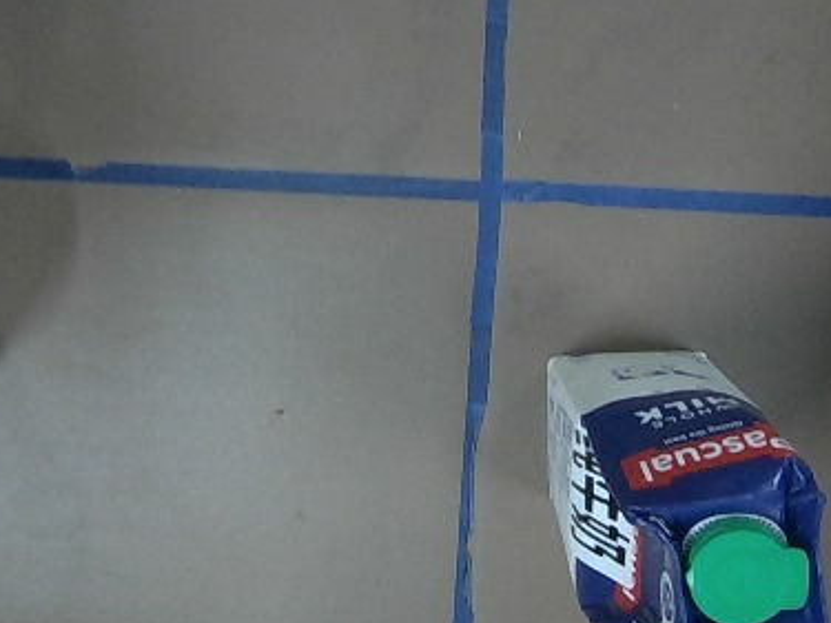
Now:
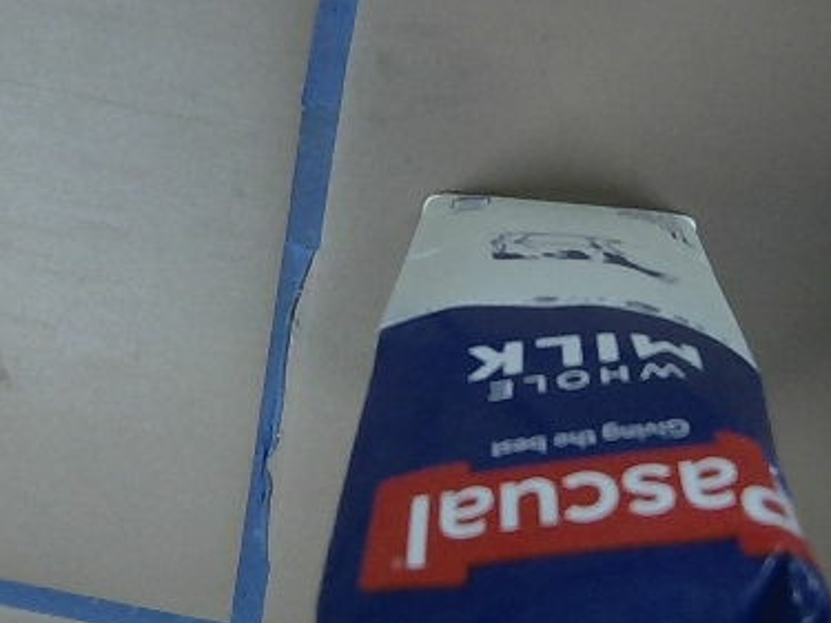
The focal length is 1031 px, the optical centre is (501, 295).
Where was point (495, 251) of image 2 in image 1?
[617, 376]
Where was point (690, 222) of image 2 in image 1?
[702, 354]
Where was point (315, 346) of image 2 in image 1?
[490, 466]
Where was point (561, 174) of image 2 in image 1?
[623, 340]
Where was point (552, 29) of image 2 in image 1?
[607, 261]
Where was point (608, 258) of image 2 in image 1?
[675, 372]
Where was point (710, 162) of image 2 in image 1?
[706, 320]
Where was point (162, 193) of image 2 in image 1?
[391, 387]
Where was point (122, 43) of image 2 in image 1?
[364, 304]
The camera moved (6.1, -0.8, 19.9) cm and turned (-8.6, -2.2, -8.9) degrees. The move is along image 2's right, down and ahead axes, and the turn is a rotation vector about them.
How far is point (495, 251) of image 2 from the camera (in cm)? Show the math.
In image 1: (617, 376)
Lens distortion: small
Corrected for the turn = (617, 376) rotated by (8.6, 2.2, 8.9) degrees = (655, 242)
Shift in x = 655 − 495 = 160 px
Pixels from centre = 655 − 501 = 154 px
Depth = (focal length × move right − pixels from centre × move ahead) ÷ shift = (1031 × 6.1 − 154 × 19.9) ÷ 160 = (6289.1 − 3064.6) ÷ 160 = 3224.5 ÷ 160 = 20.2 cm
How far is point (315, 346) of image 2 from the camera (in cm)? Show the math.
In image 1: (490, 466)
Lens distortion: small
Corrected for the turn = (490, 466) rotated by (8.6, 2.2, 8.9) degrees = (515, 310)
Shift in x = 515 − 315 = 200 px
Pixels from centre = 515 − 501 = 14 px
Depth = (focal length × move right − pixels from centre × move ahead) ÷ shift = (1031 × 6.1 − 14 × 19.9) ÷ 200 = (6289.1 − 278.6) ÷ 200 = 6010.5 ÷ 200 = 30.1 cm
